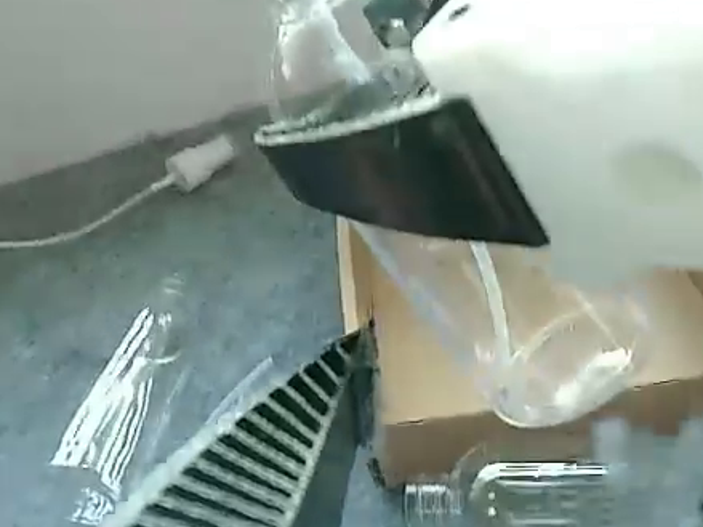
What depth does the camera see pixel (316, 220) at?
15.4 inches
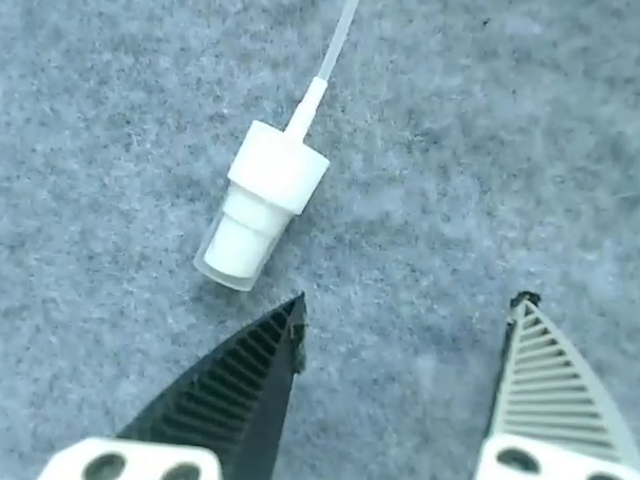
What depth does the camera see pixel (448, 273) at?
5.1 inches
